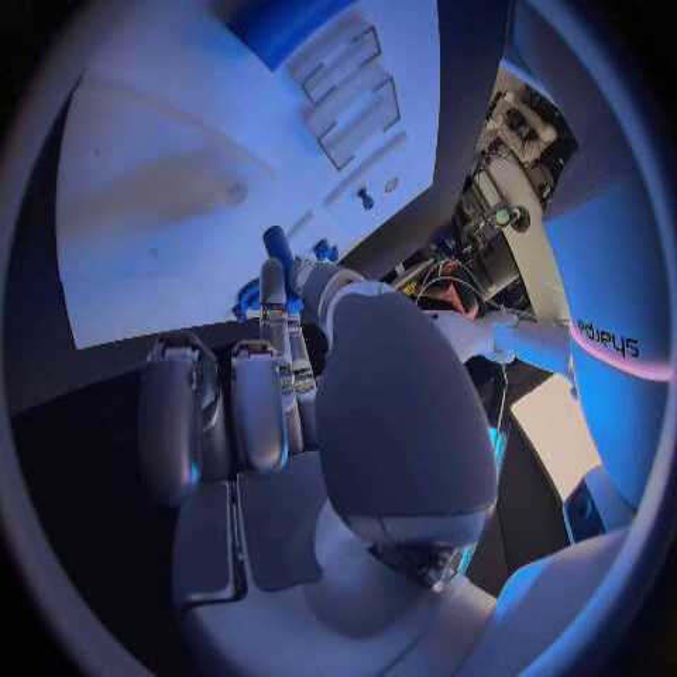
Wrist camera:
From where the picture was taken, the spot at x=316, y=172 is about 15.6 centimetres away.
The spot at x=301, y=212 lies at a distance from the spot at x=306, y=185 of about 3.1 centimetres.
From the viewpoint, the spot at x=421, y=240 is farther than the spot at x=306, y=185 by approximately 39.3 centimetres.
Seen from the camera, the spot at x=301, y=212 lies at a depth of 19.3 centimetres.
